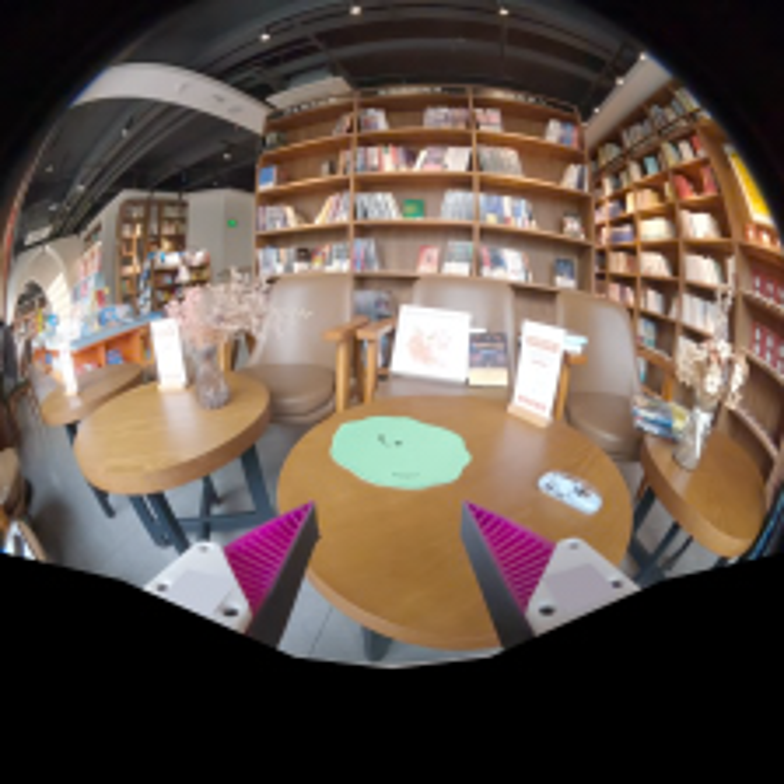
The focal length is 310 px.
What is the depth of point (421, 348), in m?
1.221
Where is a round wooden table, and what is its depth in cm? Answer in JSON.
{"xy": [386, 544], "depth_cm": 34.5}
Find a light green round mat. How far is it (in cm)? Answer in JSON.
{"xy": [400, 449], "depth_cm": 54.7}
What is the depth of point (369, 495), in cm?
43.0
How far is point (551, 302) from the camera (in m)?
2.148
